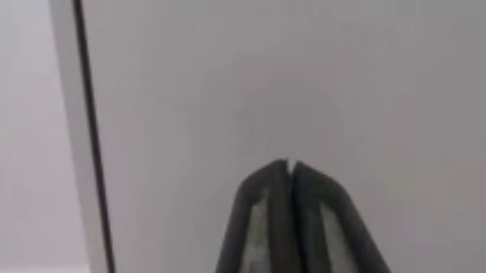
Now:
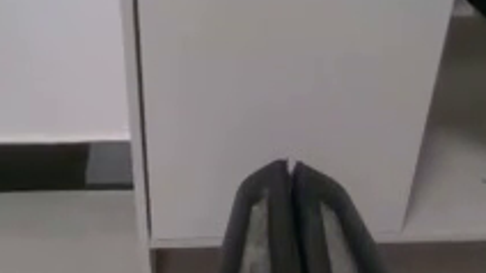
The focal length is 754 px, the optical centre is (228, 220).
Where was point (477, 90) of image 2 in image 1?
out of view
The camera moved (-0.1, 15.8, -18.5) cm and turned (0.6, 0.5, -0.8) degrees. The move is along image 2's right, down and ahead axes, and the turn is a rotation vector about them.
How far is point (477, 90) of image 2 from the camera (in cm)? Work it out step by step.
Match in image 1: out of view, so can't triangulate
Estimated depth: about 89.6 cm
